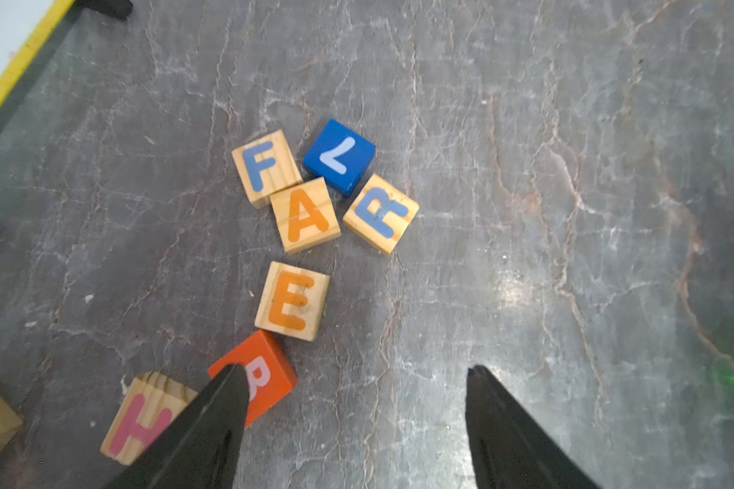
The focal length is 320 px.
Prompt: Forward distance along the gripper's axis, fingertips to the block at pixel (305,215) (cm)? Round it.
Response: 8

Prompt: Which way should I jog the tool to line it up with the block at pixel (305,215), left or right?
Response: left

